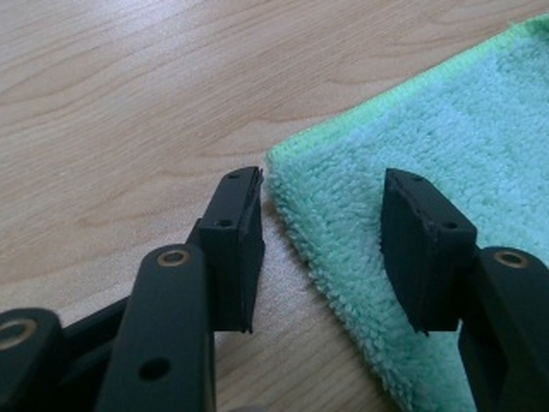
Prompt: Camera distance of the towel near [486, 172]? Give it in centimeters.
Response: 10.3 centimeters.

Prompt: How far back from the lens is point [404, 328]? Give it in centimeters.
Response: 8.7 centimeters.

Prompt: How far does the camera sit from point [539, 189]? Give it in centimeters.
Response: 10.1 centimeters.

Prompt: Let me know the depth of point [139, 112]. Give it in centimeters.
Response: 12.7 centimeters.

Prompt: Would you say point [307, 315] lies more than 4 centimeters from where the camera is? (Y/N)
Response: Y.

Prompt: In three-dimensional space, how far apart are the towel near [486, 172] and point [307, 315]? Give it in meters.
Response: 0.065 meters.

